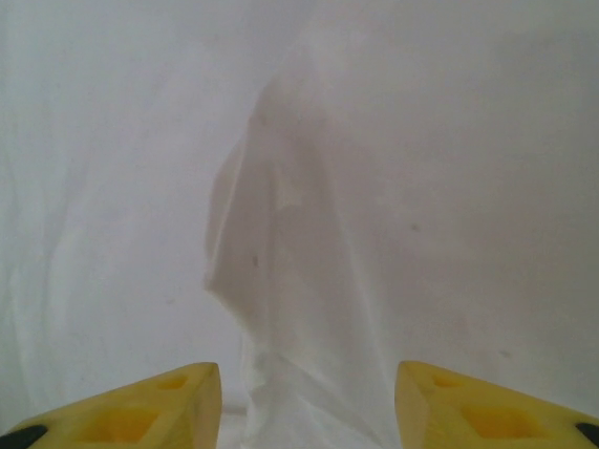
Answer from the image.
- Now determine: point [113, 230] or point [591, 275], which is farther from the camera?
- Point [113, 230] is the more distant one.
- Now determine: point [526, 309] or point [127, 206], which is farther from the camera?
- Point [127, 206] is the more distant one.
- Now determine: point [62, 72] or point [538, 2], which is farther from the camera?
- Point [62, 72] is the more distant one.
